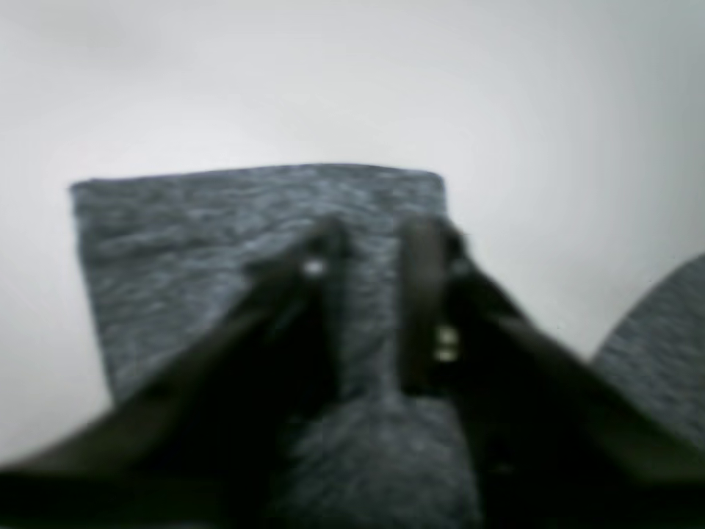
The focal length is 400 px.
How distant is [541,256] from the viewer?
0.120 m

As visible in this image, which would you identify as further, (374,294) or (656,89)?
(656,89)

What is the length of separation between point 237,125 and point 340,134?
0.093 feet

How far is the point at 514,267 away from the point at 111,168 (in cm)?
11.4

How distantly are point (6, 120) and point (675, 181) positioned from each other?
0.202m

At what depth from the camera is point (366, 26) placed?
12.6 cm

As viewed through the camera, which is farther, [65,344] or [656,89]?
[656,89]

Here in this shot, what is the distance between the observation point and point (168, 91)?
0.369 feet

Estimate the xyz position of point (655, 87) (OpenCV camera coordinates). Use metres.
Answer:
(0.111, -0.065, 0.139)

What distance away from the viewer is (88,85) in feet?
0.361

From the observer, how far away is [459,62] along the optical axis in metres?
0.128

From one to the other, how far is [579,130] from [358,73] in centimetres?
7.6

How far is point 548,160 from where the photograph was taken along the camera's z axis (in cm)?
12.6

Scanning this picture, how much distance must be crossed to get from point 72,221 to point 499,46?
0.449 feet

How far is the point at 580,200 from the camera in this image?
125 mm

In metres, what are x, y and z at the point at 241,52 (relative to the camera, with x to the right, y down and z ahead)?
(-0.032, -0.061, 0.118)

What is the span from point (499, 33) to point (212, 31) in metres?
0.092

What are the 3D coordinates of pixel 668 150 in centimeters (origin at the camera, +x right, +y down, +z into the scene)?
(11.2, -4.0, 13.4)

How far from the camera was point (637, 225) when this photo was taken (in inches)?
4.99

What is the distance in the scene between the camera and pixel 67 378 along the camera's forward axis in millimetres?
93
